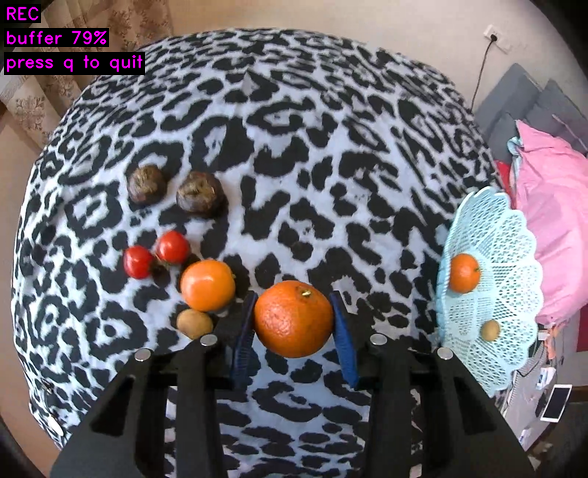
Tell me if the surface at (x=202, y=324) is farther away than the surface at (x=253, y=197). No.
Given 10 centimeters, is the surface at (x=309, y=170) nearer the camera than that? No.
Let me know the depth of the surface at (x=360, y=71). Approximately 25.6 centimeters.
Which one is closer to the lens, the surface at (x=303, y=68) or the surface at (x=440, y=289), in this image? The surface at (x=440, y=289).
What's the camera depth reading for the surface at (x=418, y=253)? Approximately 19.6 centimeters.
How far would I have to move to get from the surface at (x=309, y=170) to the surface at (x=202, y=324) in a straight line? Approximately 16.1 centimeters.
